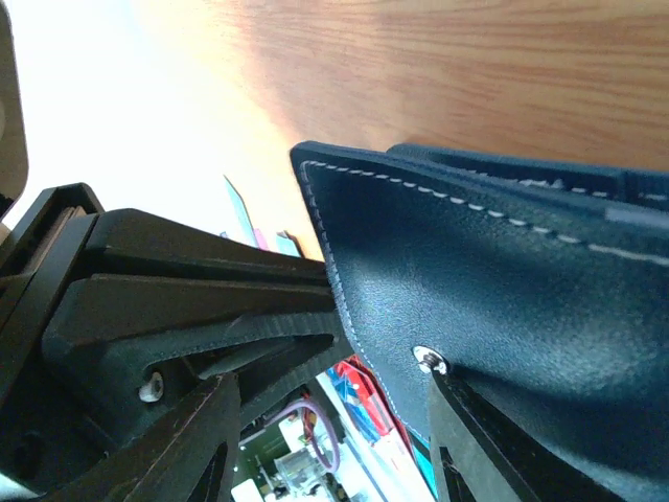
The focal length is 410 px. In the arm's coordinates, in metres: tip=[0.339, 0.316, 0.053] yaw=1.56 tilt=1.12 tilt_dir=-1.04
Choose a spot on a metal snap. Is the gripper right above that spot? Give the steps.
Metal snap: pixel (429, 361)
Spot straight below the gripper: (401, 355)
Offset right in the picture ≈ 0.006 m
Offset up in the picture ≈ 0.006 m
Picture right, in the arm's axes = (cos(yaw), sin(yaw)) = (cos(1.56), sin(1.56)) = (0.011, 1.000)
Picture up, in the arm's axes = (-sin(yaw), cos(yaw)) = (-1.000, 0.011)
Move = offset right × picture right + offset up × picture up = 0.006 × (0.011, 1.000) + 0.006 × (-1.000, 0.011) = (-0.006, 0.006) m
Target = tip + move = (0.339, 0.316) + (-0.006, 0.006) = (0.333, 0.322) m
Length of the move = √((-0.006)² + 0.006²) = 0.008 m
Lined up (within 0.02 m)? 0.008 < 0.02, so yes
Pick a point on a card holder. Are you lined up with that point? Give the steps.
Card holder: pixel (524, 304)
Spot straight below the gripper: (401, 355)
Offset right in the picture ≈ 0.014 m
Offset up in the picture ≈ 0.040 m
Picture right, in the arm's axes = (cos(yaw), sin(yaw)) = (cos(1.56), sin(1.56)) = (0.011, 1.000)
Picture up, in the arm's axes = (-sin(yaw), cos(yaw)) = (-1.000, 0.011)
Move = offset right × picture right + offset up × picture up = 0.014 × (0.011, 1.000) + 0.040 × (-1.000, 0.011) = (-0.040, 0.014) m
Target = tip + move = (0.339, 0.316) + (-0.040, 0.014) = (0.299, 0.330) m
Length of the move = √((-0.040)² + 0.014²) = 0.042 m
Lined up (within 0.02 m)? 0.042 ≥ 0.02, so no
